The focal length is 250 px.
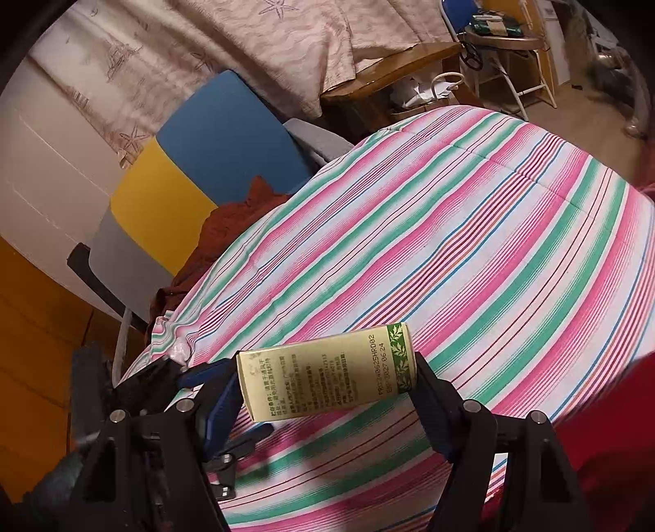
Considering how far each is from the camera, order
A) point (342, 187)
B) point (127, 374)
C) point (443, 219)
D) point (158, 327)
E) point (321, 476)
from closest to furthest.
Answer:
1. point (321, 476)
2. point (443, 219)
3. point (342, 187)
4. point (158, 327)
5. point (127, 374)

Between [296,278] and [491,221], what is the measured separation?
228 millimetres

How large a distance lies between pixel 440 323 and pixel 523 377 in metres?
0.081

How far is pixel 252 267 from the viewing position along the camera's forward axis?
1.214 ft

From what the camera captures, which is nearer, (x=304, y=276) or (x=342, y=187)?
(x=304, y=276)

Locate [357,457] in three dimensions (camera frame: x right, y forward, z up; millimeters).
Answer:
(24, 163, -132)

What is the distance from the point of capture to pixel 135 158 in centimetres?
78.3

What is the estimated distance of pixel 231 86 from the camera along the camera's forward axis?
62.9cm

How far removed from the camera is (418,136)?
1.042ft

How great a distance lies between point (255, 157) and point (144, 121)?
0.587 metres

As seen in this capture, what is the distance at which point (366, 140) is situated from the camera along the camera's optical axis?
386 mm

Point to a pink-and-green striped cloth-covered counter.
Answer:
(470,229)

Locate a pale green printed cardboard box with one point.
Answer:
(327, 375)

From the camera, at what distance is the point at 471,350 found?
0.159 m

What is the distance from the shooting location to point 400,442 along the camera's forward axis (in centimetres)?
15.4

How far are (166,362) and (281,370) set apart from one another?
188 mm

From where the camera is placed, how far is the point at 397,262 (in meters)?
0.237

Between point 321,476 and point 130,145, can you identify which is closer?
point 321,476

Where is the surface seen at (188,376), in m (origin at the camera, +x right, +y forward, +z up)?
(-0.127, 0.198, -0.082)
